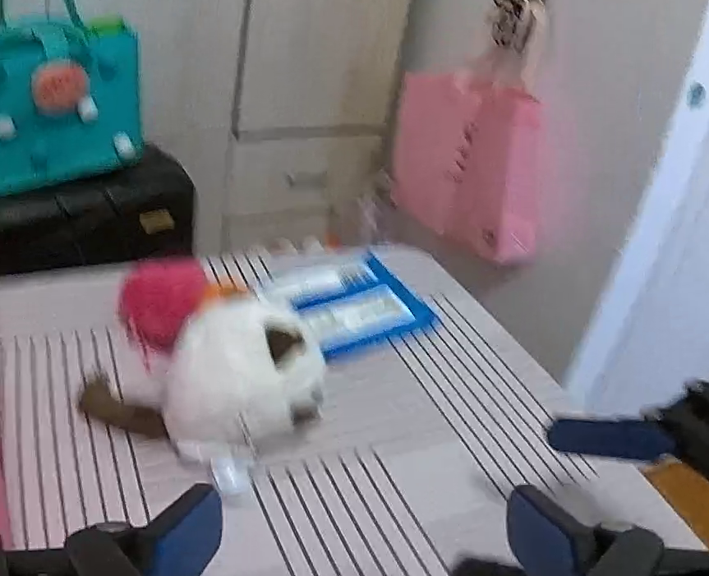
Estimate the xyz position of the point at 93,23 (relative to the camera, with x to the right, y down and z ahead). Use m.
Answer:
(-0.412, -0.432, 0.854)

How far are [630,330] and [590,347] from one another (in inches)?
3.42

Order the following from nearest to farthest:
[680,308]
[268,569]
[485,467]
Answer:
1. [268,569]
2. [485,467]
3. [680,308]

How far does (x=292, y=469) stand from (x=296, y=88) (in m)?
0.992

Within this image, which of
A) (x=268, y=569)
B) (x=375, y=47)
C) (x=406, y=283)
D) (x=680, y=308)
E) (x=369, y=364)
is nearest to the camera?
(x=268, y=569)

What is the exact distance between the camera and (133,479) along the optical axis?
0.283 meters

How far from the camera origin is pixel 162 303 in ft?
1.188

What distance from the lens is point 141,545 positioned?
0.099 meters

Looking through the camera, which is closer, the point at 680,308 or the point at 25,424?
the point at 25,424

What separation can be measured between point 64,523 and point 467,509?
8.14 inches

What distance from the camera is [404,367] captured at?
0.401 metres

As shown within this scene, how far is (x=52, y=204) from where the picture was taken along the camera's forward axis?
79.6 centimetres

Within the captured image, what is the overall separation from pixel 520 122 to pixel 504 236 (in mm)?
180

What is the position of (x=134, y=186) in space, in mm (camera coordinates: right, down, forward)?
(-327, -157, 869)

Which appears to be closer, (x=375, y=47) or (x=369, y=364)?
(x=369, y=364)

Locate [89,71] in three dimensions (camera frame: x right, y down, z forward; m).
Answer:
(-0.370, -0.313, 0.771)

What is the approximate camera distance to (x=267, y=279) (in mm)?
460

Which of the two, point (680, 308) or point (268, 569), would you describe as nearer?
point (268, 569)

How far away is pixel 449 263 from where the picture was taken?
1184mm

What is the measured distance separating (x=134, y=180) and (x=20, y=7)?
361 millimetres

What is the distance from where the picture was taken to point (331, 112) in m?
1.237

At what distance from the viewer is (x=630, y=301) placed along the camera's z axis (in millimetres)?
896

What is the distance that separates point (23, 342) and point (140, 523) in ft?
0.522
